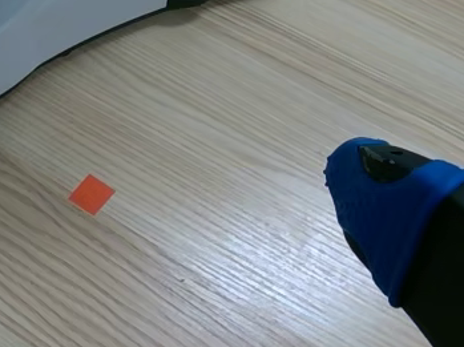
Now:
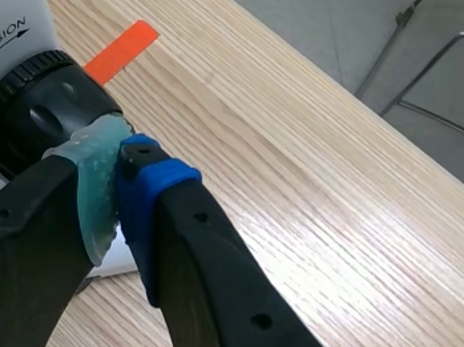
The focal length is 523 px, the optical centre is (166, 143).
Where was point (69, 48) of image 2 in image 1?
out of view
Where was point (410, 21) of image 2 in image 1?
out of view
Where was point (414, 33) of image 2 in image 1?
out of view
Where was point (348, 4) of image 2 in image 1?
out of view
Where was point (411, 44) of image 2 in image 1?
out of view
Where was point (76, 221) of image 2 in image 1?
on the gripper
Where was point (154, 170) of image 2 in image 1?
on the gripper
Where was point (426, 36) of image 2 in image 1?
out of view
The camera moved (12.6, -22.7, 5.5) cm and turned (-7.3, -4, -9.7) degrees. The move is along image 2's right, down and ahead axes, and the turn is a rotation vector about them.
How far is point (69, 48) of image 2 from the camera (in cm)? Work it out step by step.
Same point in image 1: out of view, so can't triangulate
Estimated depth ~ 37.6 cm
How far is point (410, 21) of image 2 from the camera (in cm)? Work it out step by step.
Same point in image 1: out of view, so can't triangulate
Estimated depth ~ 135.4 cm
